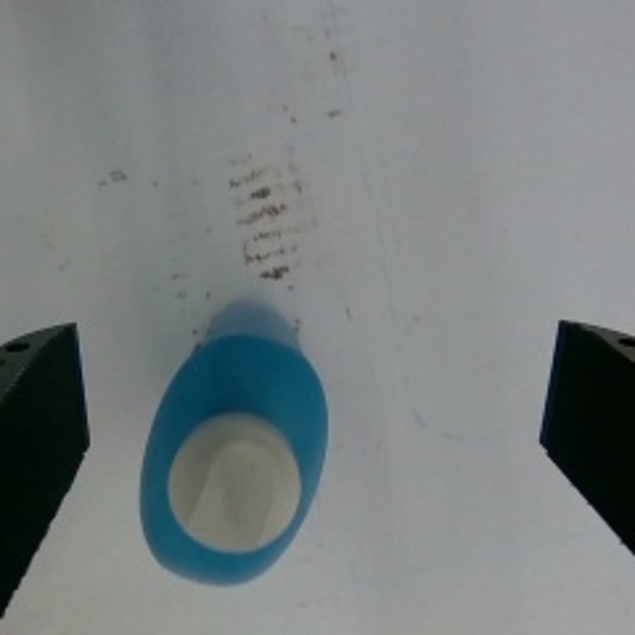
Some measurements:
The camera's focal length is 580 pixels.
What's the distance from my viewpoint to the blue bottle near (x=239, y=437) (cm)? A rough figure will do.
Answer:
About 14cm.
